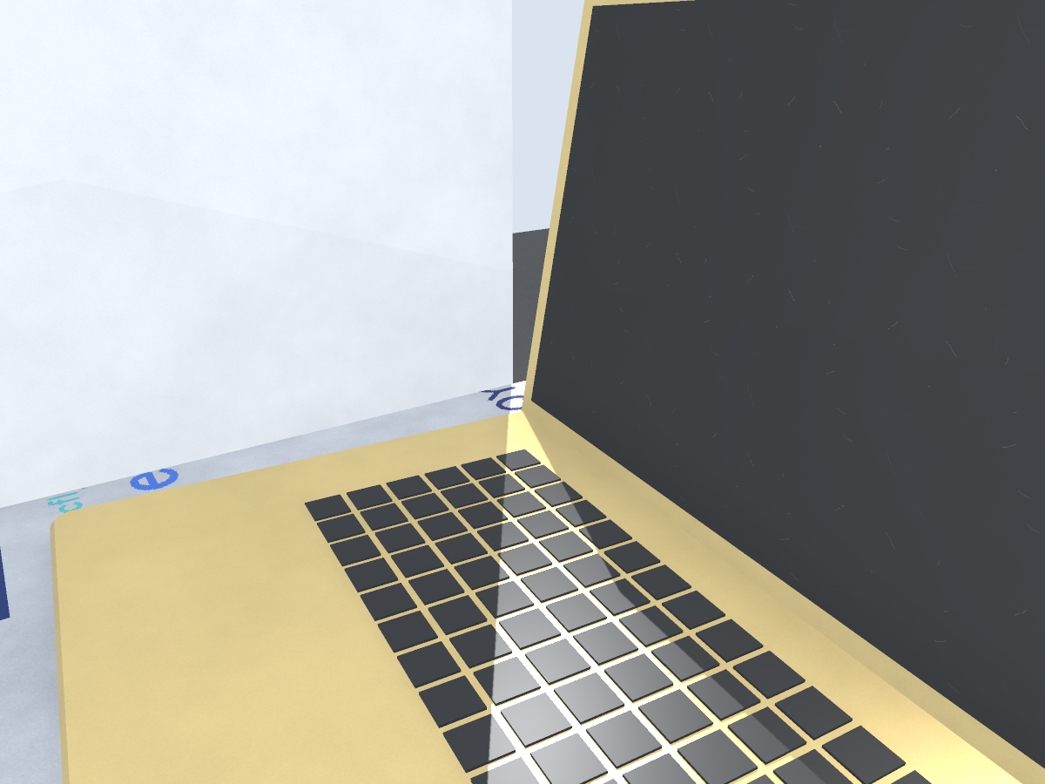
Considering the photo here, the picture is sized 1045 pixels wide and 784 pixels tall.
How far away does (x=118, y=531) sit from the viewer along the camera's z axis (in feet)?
1.153

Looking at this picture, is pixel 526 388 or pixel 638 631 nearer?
pixel 638 631

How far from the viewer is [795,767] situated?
9.34 inches

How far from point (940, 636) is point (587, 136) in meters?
0.265

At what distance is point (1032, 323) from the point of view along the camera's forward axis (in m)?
0.226

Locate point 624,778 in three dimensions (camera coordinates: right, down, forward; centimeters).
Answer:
(2.9, 10.8, 23.4)

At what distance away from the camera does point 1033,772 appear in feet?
0.756

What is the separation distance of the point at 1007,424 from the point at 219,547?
0.284 meters

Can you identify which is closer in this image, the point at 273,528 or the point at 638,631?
the point at 638,631

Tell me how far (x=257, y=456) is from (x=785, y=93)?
12.06 inches

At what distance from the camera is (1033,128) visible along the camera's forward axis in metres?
0.224

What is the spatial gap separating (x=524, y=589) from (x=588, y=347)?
5.41 inches

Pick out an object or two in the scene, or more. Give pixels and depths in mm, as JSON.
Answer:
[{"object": "laptop", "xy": [667, 465], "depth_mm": 360}]

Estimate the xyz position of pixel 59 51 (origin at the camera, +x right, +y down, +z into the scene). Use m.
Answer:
(-0.210, -0.154, 0.381)

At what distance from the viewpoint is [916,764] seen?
0.239m

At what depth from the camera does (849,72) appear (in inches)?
10.79

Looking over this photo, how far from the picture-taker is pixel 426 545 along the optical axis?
34.0cm

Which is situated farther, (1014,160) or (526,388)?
(526,388)
